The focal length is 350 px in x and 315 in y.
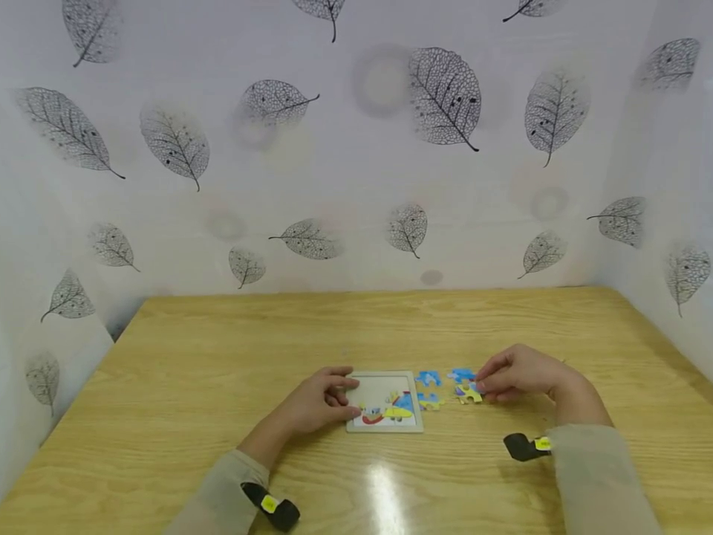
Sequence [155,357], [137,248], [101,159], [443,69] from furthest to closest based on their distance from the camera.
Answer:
1. [137,248]
2. [155,357]
3. [101,159]
4. [443,69]

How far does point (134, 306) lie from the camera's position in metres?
0.716

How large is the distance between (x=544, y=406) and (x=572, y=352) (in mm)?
125

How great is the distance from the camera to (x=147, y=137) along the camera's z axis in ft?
1.729

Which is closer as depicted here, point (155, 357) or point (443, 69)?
point (443, 69)

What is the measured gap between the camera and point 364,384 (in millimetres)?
570

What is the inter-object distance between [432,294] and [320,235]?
0.273 m

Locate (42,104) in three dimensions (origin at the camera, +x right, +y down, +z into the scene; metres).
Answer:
(-0.479, -0.276, 0.492)

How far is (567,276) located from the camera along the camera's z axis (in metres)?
0.751

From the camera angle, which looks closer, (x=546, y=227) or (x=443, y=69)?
(x=443, y=69)

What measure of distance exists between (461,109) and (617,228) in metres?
0.410

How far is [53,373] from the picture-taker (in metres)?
0.507

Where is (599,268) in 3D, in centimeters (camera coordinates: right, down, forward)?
(46.7, 0.1, 72.9)

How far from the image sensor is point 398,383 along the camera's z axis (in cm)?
56.8

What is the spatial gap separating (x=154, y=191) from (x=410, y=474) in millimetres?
628

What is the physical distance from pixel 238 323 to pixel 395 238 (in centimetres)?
35.9

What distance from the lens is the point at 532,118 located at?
55.5cm

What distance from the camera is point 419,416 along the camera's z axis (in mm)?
523

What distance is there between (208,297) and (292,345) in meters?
0.249

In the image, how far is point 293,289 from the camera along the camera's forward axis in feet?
2.460

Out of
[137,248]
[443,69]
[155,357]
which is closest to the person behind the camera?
[443,69]

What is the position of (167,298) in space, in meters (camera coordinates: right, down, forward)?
(-0.417, 0.077, 0.736)

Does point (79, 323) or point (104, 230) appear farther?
point (104, 230)
